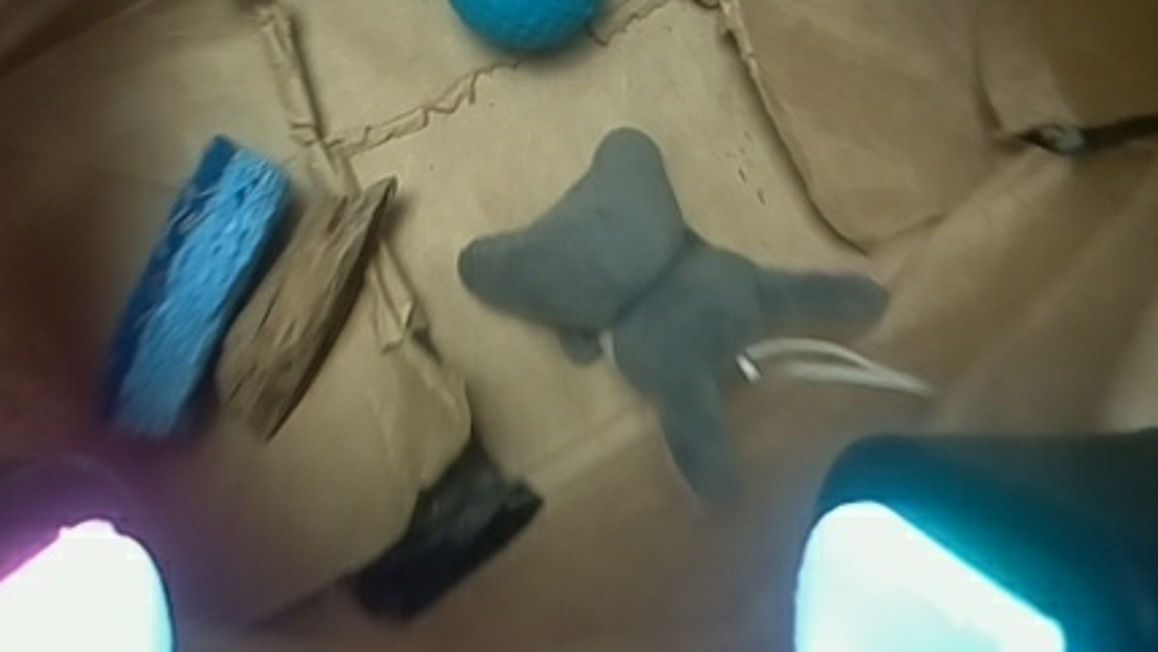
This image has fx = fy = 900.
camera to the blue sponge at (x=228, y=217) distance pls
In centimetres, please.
Roughly 20.4 cm from the viewpoint.
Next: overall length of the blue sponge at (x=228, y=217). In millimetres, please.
I'd put the blue sponge at (x=228, y=217) at 69 mm.
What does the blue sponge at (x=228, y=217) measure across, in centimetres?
About 2.3 cm, judging by the image.
